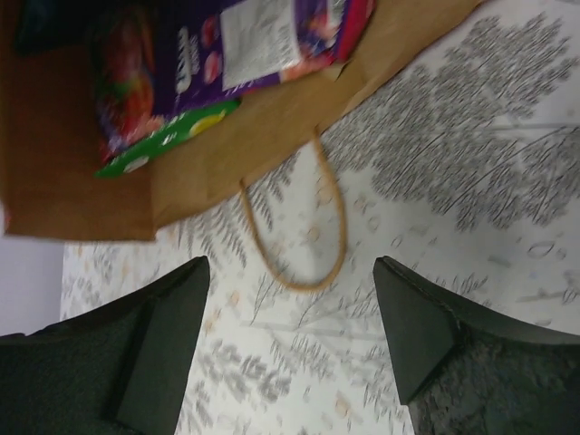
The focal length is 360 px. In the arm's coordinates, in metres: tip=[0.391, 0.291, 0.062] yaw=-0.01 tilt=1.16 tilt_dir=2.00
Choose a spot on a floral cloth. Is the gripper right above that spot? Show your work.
Floral cloth: at (456, 163)
Spot straight below the gripper: (363, 264)
Gap right in the picture ≈ 0.051 m
Gap up in the picture ≈ 0.045 m
Picture right, in the arm's axes = (cos(yaw), sin(yaw)) = (cos(-0.01), sin(-0.01)) = (1.000, -0.010)
Picture up, in the arm's axes = (-sin(yaw), cos(yaw)) = (0.010, 1.000)
Move = gap right × picture right + gap up × picture up = 0.051 × (1.000, -0.010) + 0.045 × (0.010, 1.000) = (0.051, 0.044) m
New position = tip + move = (0.391, 0.291) + (0.051, 0.044) = (0.442, 0.335) m
Distance to move = √(0.051² + 0.044²) = 0.067 m
Lined up (within 0.02 m)? 0.067 ≥ 0.02, so no
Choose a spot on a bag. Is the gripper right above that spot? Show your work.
Bag: at (53, 197)
Spot straight below the gripper: (363, 264)
Gap right in the picture ≈ -0.217 m
Gap up in the picture ≈ 0.050 m
Picture right, in the arm's axes = (cos(yaw), sin(yaw)) = (cos(-0.01), sin(-0.01)) = (1.000, -0.010)
Picture up, in the arm's axes = (-sin(yaw), cos(yaw)) = (0.010, 1.000)
Move = gap right × picture right + gap up × picture up = -0.217 × (1.000, -0.010) + 0.050 × (0.010, 1.000) = (-0.216, 0.052) m
New position = tip + move = (0.391, 0.291) + (-0.216, 0.052) = (0.175, 0.343) m
Distance to move = √((-0.216)² + 0.052²) = 0.222 m
Lined up (within 0.02 m)? 0.222 ≥ 0.02, so no
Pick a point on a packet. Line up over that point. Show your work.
Packet: at (236, 45)
Spot straight below the gripper: (363, 264)
Gap right in the picture ≈ -0.064 m
Gap up in the picture ≈ 0.135 m
Picture right, in the arm's axes = (cos(yaw), sin(yaw)) = (cos(-0.01), sin(-0.01)) = (1.000, -0.010)
Picture up, in the arm's axes = (-sin(yaw), cos(yaw)) = (0.010, 1.000)
Move = gap right × picture right + gap up × picture up = -0.064 × (1.000, -0.010) + 0.135 × (0.010, 1.000) = (-0.063, 0.136) m
New position = tip + move = (0.391, 0.291) + (-0.063, 0.136) = (0.328, 0.427) m
Distance to move = √((-0.063)² + 0.136²) = 0.150 m
Lined up to begin with (within 0.02 m)? 0.150 ≥ 0.02, so no
